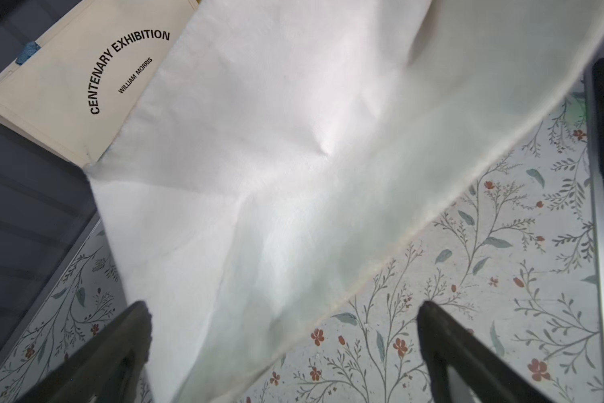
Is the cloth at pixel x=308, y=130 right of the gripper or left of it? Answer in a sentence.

Aligning the TCP with the cloth at pixel x=308, y=130 requires a shift to the right.

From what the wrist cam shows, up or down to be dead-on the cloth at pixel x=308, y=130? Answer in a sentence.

In image space, the end effector points at the cloth at pixel x=308, y=130 after moving up.

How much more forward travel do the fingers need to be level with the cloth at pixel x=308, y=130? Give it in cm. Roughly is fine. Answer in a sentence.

The fingertips would draw level with the cloth at pixel x=308, y=130 after a forward move of 8 centimeters.

